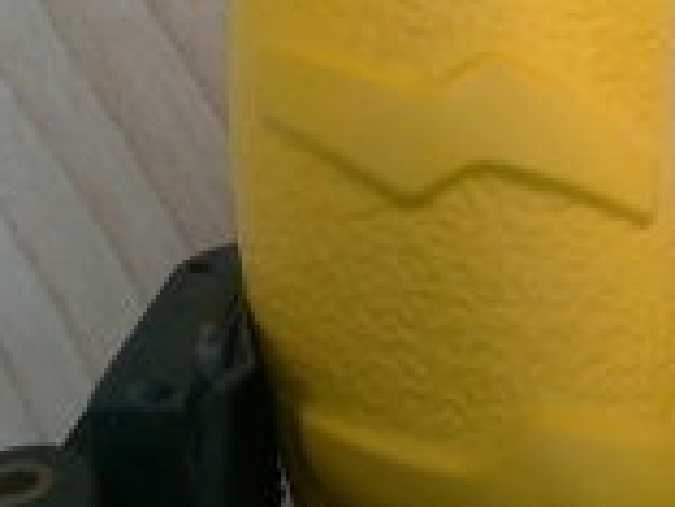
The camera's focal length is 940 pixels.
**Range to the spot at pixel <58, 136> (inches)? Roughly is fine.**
4 inches

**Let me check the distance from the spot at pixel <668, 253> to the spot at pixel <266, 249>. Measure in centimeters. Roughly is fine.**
3 centimeters

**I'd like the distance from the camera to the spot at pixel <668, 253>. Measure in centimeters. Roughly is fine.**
6 centimeters

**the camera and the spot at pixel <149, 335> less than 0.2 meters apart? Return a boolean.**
true

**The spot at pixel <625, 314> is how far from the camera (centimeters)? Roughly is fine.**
6 centimeters

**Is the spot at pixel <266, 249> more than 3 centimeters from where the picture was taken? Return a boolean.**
true

